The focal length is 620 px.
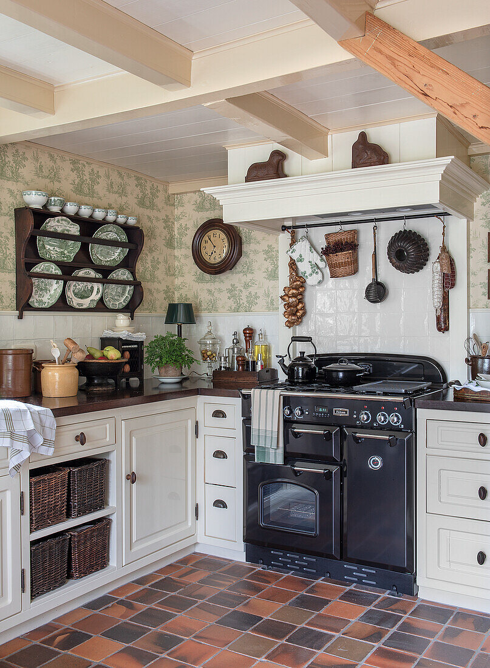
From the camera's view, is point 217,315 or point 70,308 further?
point 217,315

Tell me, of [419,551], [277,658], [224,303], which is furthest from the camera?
[224,303]

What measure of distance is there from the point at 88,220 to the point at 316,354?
1.63 meters

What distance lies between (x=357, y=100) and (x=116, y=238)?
1835mm

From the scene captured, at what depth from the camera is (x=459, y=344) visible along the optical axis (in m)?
3.54

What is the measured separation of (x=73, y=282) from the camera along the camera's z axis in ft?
12.5

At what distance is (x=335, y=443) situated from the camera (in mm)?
3227

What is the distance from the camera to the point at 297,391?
3.33 m

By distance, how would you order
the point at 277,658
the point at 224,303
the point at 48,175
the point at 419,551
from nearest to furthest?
the point at 277,658 < the point at 419,551 < the point at 48,175 < the point at 224,303

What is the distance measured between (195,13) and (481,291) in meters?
2.22

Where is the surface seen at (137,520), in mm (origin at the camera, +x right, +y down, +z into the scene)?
(-572, 991, 3316)

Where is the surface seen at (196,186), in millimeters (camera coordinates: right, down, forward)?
(-362, -1101, 4637)

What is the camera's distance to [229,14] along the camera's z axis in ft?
7.25

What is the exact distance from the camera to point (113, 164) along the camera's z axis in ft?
13.7

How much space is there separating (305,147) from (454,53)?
96 cm

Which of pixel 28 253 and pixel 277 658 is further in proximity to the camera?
pixel 28 253

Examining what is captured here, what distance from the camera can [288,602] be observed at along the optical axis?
3.08 m

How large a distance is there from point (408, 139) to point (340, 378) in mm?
1309

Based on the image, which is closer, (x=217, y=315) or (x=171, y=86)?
(x=171, y=86)

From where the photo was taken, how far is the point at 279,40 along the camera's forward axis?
2.33 metres

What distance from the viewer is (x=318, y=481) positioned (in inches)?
129

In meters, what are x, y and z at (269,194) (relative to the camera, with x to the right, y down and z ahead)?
(0.14, -0.79, 3.54)

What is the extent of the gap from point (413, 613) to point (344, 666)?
60 centimetres
